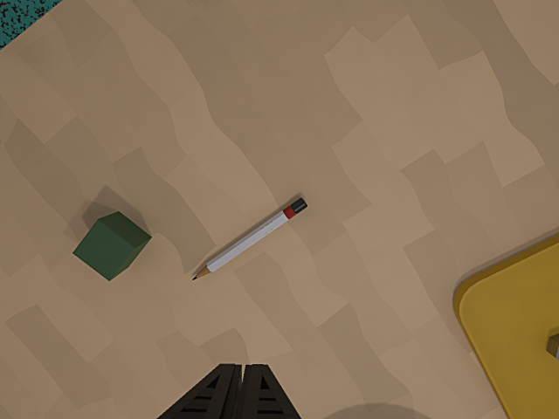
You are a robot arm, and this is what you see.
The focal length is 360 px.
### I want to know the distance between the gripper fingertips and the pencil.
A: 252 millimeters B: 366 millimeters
A

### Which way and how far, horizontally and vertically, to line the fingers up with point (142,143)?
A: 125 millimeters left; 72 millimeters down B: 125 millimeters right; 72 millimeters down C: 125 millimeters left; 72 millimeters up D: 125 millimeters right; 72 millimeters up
C

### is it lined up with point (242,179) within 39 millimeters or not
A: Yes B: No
B

